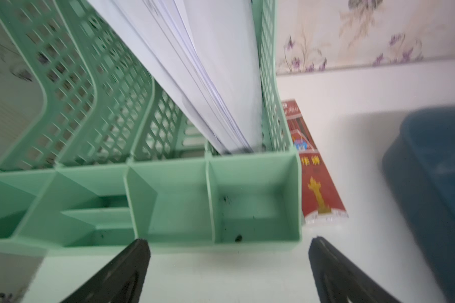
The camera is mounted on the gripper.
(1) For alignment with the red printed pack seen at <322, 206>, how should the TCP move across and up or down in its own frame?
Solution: Right by 107mm / down by 55mm.
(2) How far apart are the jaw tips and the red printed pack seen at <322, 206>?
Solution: Approximately 147mm.
